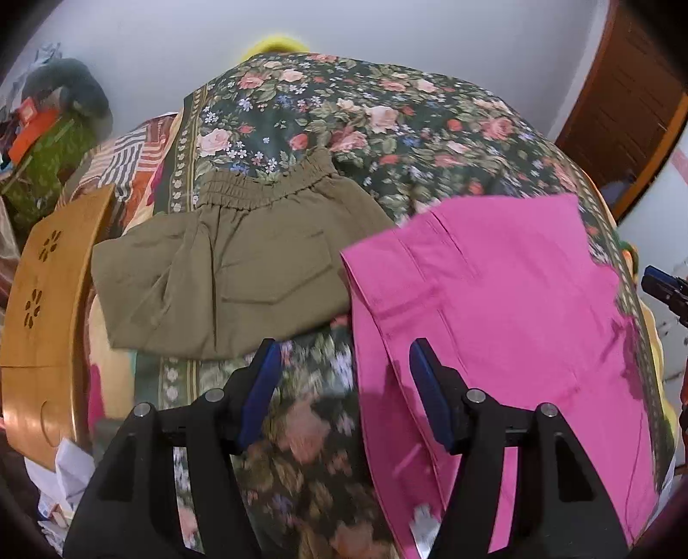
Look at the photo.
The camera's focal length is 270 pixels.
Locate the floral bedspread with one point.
(387, 125)
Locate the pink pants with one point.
(508, 301)
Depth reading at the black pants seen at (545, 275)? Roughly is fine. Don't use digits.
No black pants in view
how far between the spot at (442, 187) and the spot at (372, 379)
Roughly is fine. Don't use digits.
Seventeen centimetres
